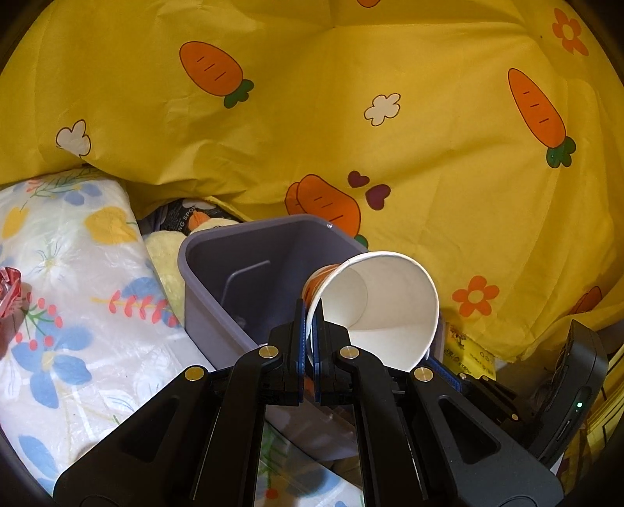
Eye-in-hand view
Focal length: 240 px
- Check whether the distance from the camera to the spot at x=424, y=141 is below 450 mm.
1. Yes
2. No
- 1.
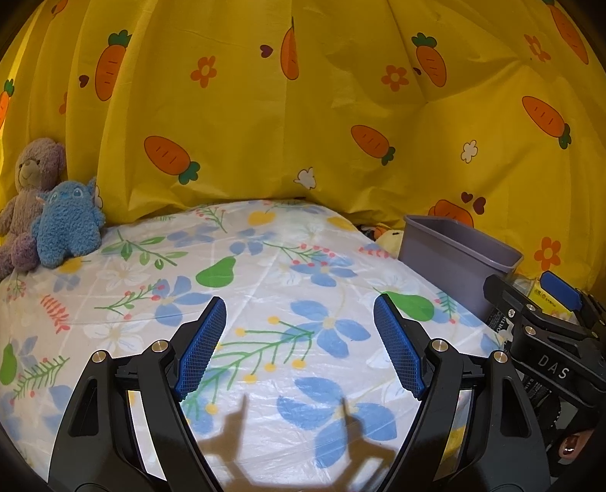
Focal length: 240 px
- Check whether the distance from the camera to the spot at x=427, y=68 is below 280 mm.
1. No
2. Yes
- 1.
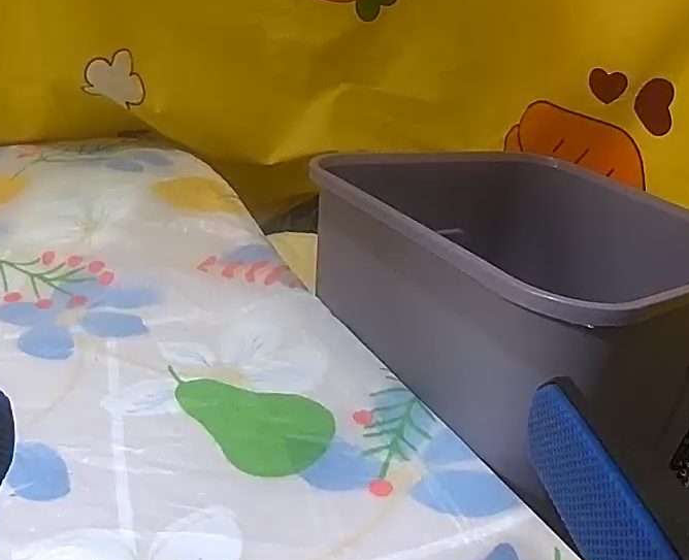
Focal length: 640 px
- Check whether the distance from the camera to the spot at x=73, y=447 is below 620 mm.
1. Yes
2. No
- 1.
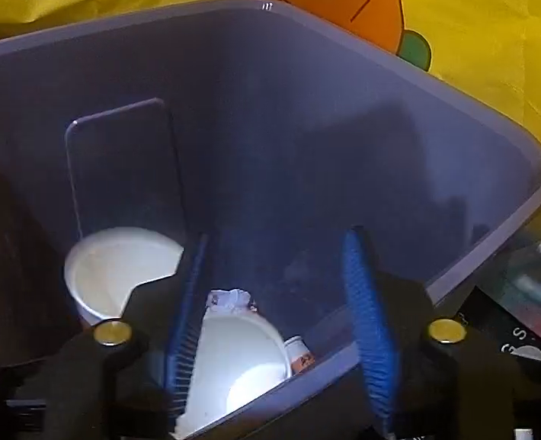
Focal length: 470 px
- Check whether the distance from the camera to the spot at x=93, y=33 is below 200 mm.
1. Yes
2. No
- 2.
